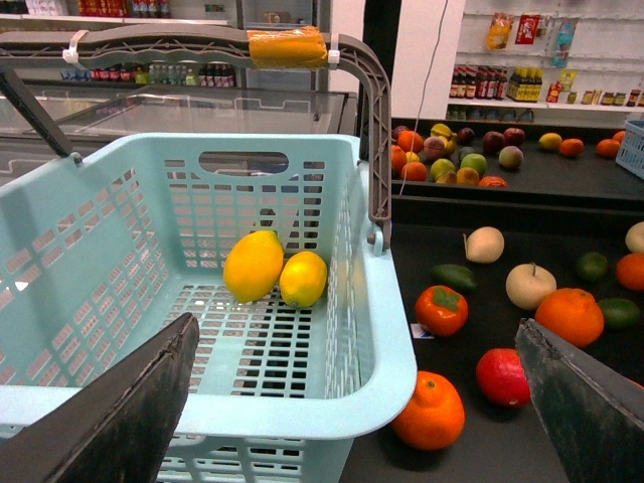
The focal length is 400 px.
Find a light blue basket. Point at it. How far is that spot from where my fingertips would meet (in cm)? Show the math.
Where the fingertips would meet: at (356, 331), depth ≈ 10.2 cm
Light blue basket: at (631, 150), depth ≈ 135.8 cm
Forward = object depth - fingertip depth = 135.8 - 10.2 = 125.6 cm
Right of the fingertips ≈ 104.8 cm
Down from the fingertips ≈ -34.9 cm
Distance = √(forward² + right² + down²) = √(125.6² + 104.8² + (-34.9)²) = 167.3 cm
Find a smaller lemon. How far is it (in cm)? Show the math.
Position in the image: (303, 279)
Edges: (302, 252), (302, 307)
Span in pixels = 307 - 252 = 55 px
Actual span ≈ 6.7 cm
Depth = focal length × actual span / span in pixels = 400 × 6.7 / 55 = 48.7 cm
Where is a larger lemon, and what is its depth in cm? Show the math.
Position in the image: (254, 266)
Edges: (253, 232), (253, 300)
Span in pixels = 300 - 232 = 68 px
Actual span ≈ 8.0 cm
Depth = focal length × actual span / span in pixels = 400 × 8.0 / 68 = 47.1 cm
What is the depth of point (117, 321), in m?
0.41
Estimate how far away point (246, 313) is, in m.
0.48
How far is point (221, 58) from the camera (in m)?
0.25
